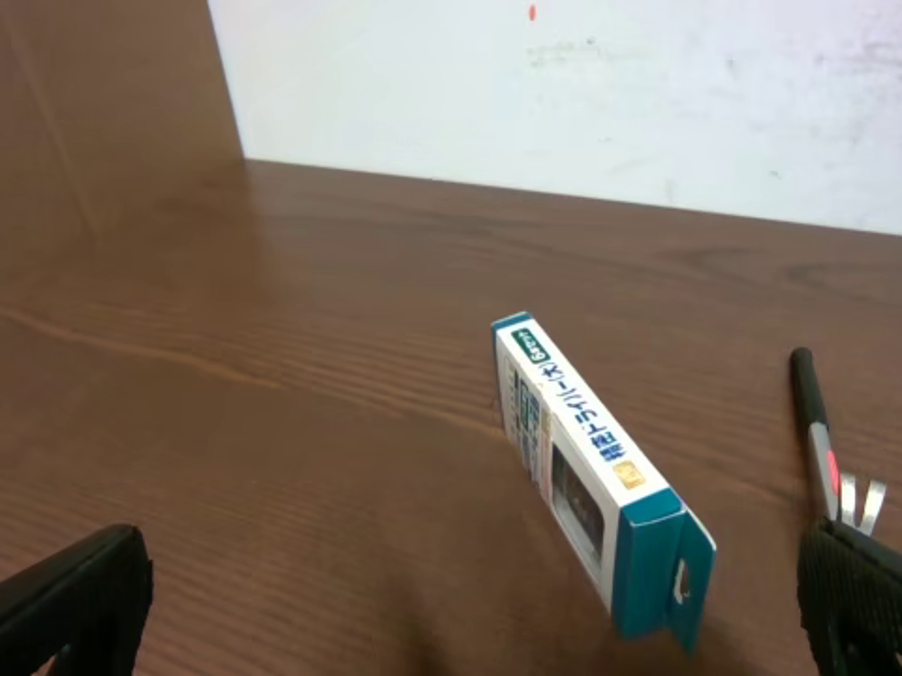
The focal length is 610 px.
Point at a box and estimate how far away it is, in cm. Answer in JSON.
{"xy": [639, 537], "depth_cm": 20.7}
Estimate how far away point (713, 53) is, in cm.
51.2
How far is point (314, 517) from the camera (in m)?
0.301
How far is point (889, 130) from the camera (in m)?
0.503
